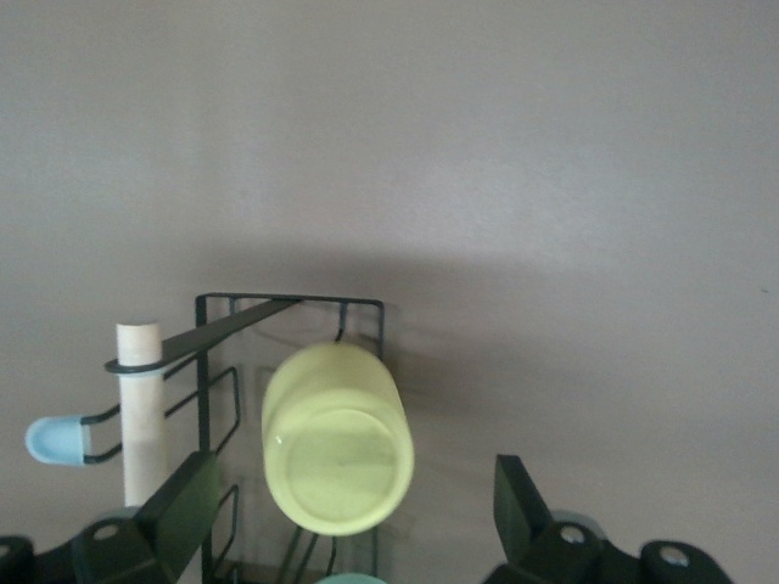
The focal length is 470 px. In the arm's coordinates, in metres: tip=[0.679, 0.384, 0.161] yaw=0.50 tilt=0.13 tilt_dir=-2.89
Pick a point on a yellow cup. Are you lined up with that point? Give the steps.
Yellow cup: at (338, 437)
Going straight down, the gripper lands at: (373, 435)
Offset right in the image ≈ -0.014 m
Offset up in the image ≈ 0.000 m
Image right, in the arm's axes = (cos(yaw), sin(yaw)) = (cos(0.50), sin(0.50)) = (0.878, 0.479)
Image up, in the arm's axes = (-sin(yaw), cos(yaw)) = (-0.479, 0.878)
Move = offset right × image right + offset up × image up = -0.014 × (0.878, 0.479) + 0.000 × (-0.479, 0.878) = (-0.012, -0.007) m
Goal = tip + move = (0.679, 0.384) + (-0.012, -0.007) = (0.667, 0.377) m
Distance to move = √((-0.012)² + (-0.007)²) = 0.014 m
Lined up (within 0.02 m)? 0.014 < 0.02, so yes
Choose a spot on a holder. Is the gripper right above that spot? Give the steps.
Holder: at (233, 325)
Going straight down, the gripper lands at: (373, 435)
Offset right in the image ≈ -0.076 m
Offset up in the image ≈ 0.039 m
Image right, in the arm's axes = (cos(yaw), sin(yaw)) = (cos(0.50), sin(0.50)) = (0.878, 0.479)
Image up, in the arm's axes = (-sin(yaw), cos(yaw)) = (-0.479, 0.878)
Move = offset right × image right + offset up × image up = -0.076 × (0.878, 0.479) + 0.039 × (-0.479, 0.878) = (-0.085, -0.002) m
Goal = tip + move = (0.679, 0.384) + (-0.085, -0.002) = (0.594, 0.382) m
Distance to move = √((-0.085)² + (-0.002)²) = 0.085 m
Lined up (within 0.02 m)? 0.085 ≥ 0.02, so no
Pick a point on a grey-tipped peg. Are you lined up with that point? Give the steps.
Grey-tipped peg: at (55, 437)
Going straight down, the gripper lands at: (373, 435)
Offset right in the image ≈ -0.128 m
Offset up in the image ≈ 0.002 m
Image right, in the arm's axes = (cos(yaw), sin(yaw)) = (cos(0.50), sin(0.50)) = (0.878, 0.479)
Image up, in the arm's axes = (-sin(yaw), cos(yaw)) = (-0.479, 0.878)
Move = offset right × image right + offset up × image up = -0.128 × (0.878, 0.479) + 0.002 × (-0.479, 0.878) = (-0.113, -0.060) m
Goal = tip + move = (0.679, 0.384) + (-0.113, -0.060) = (0.566, 0.324) m
Distance to move = √((-0.113)² + (-0.060)²) = 0.128 m
Lined up (within 0.02 m)? 0.128 ≥ 0.02, so no
